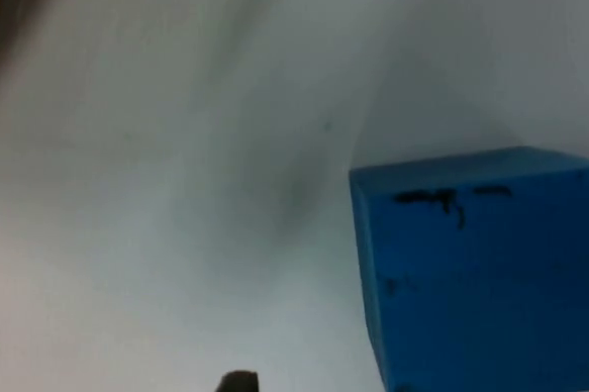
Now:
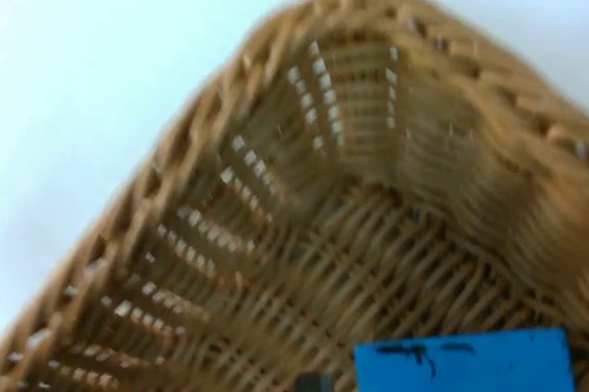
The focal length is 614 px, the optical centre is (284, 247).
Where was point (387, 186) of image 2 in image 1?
out of view
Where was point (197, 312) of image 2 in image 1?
out of view
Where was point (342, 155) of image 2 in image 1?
out of view
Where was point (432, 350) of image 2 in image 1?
moved
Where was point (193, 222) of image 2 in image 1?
out of view
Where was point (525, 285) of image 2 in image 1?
out of view
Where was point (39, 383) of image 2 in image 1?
out of view
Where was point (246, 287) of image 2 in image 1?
out of view
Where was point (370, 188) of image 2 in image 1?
out of view
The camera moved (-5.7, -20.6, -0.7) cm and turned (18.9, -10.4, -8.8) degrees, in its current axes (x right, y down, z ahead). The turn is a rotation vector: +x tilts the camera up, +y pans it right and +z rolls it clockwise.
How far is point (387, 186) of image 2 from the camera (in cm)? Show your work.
Same point in image 1: out of view, so can't triangulate
Depth by eye ≈ 20.8 cm
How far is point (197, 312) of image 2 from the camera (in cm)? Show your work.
Same point in image 1: out of view, so can't triangulate
Depth by eye ≈ 20.7 cm
